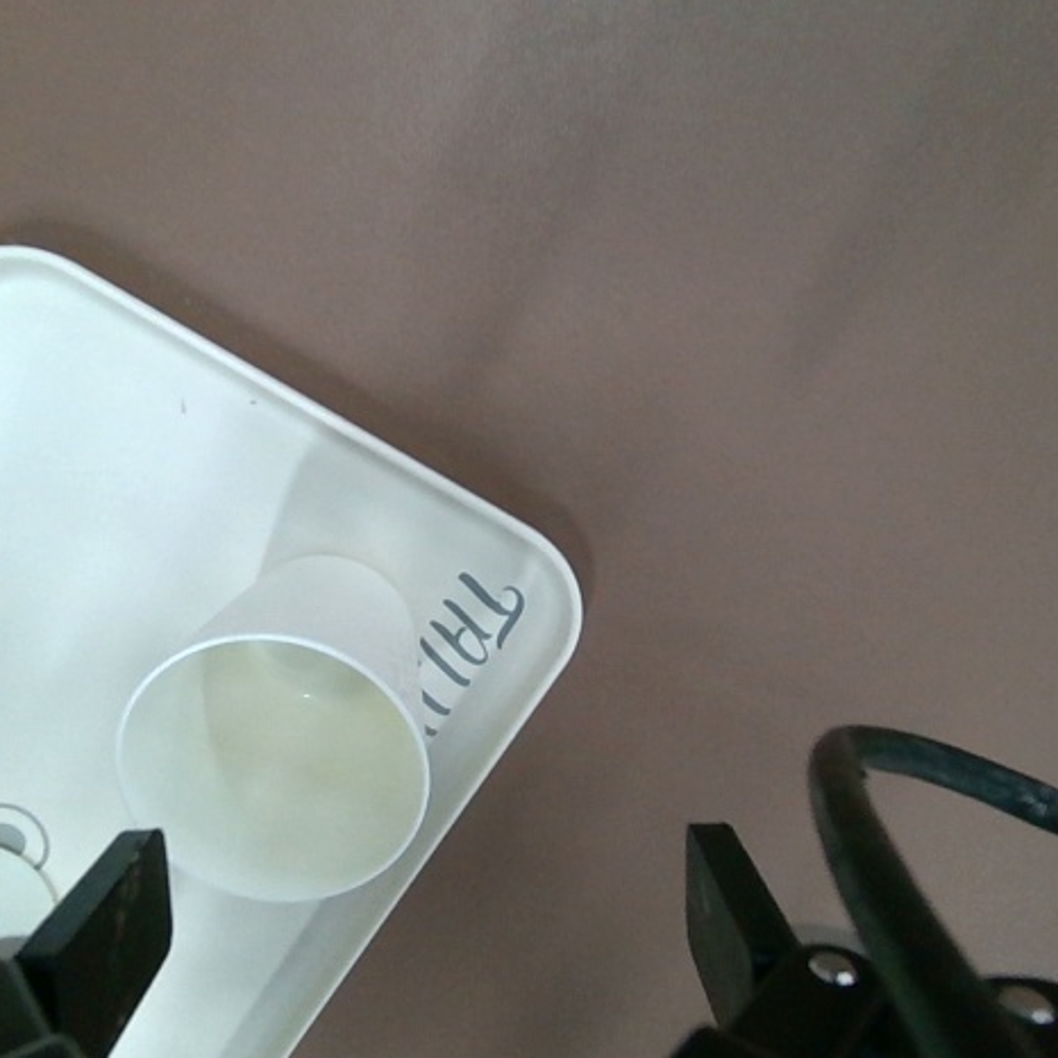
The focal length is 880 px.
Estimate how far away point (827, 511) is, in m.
0.28
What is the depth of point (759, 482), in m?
0.28
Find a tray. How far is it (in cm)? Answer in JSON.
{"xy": [78, 475], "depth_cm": 27.6}
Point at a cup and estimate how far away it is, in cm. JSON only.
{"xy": [269, 743], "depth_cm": 27.0}
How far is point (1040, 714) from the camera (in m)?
0.30
